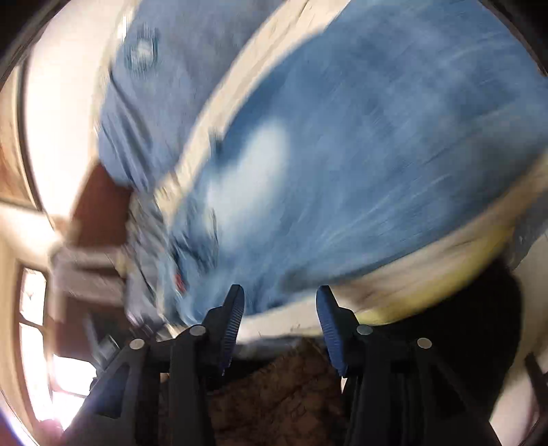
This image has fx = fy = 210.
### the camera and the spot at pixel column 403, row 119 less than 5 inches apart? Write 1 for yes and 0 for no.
1

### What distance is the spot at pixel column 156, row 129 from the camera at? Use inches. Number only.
20.5

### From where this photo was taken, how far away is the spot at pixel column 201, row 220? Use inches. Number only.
9.9

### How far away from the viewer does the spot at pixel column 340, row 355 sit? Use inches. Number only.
2.6

